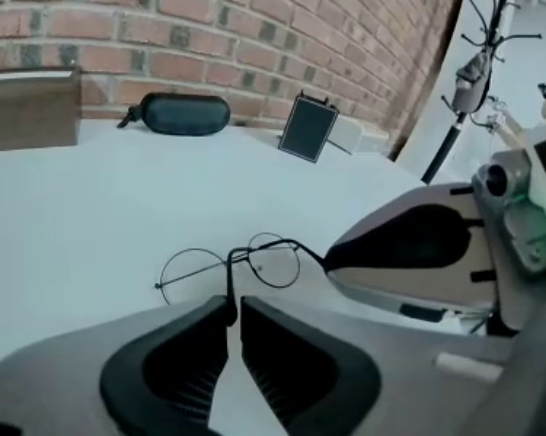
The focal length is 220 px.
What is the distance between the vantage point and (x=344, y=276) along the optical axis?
13.7 centimetres

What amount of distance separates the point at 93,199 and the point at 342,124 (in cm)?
64.6

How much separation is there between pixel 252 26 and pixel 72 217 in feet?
1.570

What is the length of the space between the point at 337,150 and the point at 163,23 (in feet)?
1.740

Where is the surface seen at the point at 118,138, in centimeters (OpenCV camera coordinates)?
(-23.3, -11.8, 26.8)

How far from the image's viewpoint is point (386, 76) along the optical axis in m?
0.773

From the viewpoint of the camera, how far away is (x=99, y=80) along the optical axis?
0.258 meters

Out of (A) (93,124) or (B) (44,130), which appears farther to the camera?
(A) (93,124)

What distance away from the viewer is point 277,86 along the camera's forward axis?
504 millimetres

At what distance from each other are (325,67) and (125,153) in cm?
59.0

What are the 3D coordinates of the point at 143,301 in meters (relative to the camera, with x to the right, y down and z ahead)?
(-0.088, 0.061, 0.134)

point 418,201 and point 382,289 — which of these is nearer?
point 382,289

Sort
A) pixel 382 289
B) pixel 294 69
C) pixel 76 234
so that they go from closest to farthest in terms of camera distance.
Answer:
pixel 382 289, pixel 76 234, pixel 294 69

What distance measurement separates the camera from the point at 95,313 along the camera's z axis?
0.112 meters

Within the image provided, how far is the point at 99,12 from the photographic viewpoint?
0.604 ft

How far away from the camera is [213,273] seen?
0.575ft

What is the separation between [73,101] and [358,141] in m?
0.659

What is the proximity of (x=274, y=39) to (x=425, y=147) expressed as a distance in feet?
3.688

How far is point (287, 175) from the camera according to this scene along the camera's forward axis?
36.8 cm

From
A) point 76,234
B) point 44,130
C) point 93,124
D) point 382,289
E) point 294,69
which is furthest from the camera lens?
point 294,69

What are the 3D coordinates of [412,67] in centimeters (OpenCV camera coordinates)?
(72.0, -70.6, 86.8)

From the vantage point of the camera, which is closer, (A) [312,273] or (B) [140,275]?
(B) [140,275]

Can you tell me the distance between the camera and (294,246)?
0.239 m
